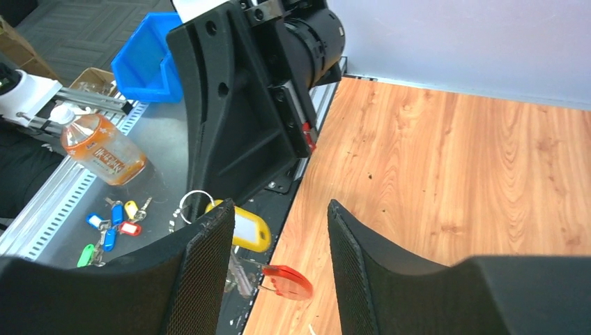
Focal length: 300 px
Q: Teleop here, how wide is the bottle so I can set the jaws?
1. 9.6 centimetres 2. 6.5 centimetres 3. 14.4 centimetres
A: 1
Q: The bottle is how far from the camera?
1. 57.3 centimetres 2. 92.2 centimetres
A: 1
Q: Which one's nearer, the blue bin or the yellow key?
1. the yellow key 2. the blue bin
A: 1
